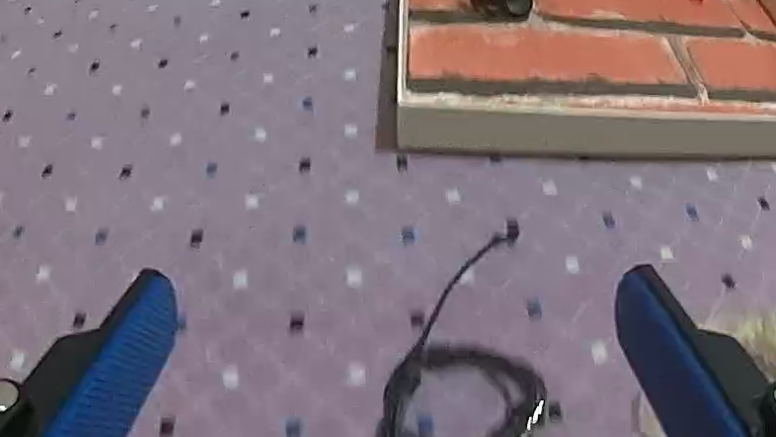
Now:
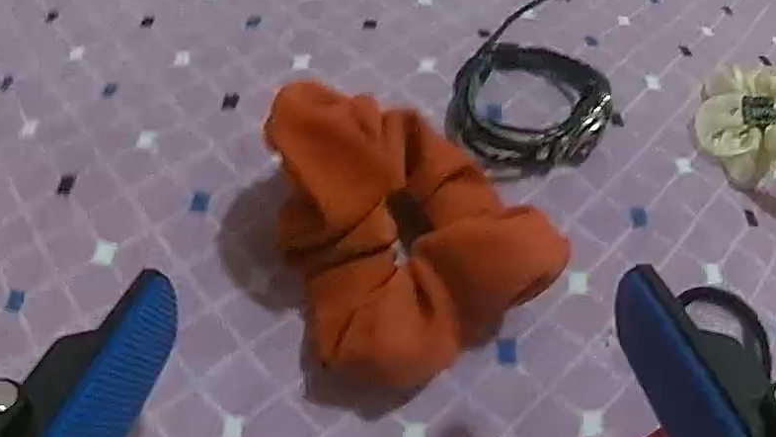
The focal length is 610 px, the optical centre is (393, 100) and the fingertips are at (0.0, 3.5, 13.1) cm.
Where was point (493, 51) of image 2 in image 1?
[423, 358]
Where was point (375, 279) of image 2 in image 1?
out of view
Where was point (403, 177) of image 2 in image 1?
out of view
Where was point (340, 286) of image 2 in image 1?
out of view
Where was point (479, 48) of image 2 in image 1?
[410, 350]
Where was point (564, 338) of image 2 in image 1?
out of view
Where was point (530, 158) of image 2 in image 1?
out of view
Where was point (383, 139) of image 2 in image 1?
out of view
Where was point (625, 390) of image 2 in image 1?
out of view
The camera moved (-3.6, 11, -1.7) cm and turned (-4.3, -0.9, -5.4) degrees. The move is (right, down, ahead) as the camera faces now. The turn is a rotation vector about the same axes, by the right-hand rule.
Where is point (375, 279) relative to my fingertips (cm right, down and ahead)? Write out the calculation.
Same point in image 1: out of view, so can't triangulate
Depth by eye ≈ 15.8 cm
Right of the camera ≈ -0.5 cm
Down from the camera ≈ 4.8 cm
From the fingertips = (right, down, depth) − fingertips = (-0.5, 4.8, 15.8) − (0.0, 3.5, 13.1) = (-0.5, 1.3, 2.7) cm
Between the fingers? no
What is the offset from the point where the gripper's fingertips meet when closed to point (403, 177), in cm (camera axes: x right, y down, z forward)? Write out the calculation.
Same point in image 1: out of view, so can't triangulate
Depth by eye ≈ 18.9 cm
Right of the camera = (x − centre x) × depth / focal length = (403 − 393) × 18.9 / 610 = 0.3 cm
Down from the camera = (y − centre y) × depth / focal length = (177 − 100) × 18.9 / 610 = 2.4 cm
From the fingertips = (right, down, depth) − fingertips = (0.3, 2.4, 18.9) − (0.0, 3.5, 13.1) = (0.3, -1.1, 5.8) cm
Between the fingers? no
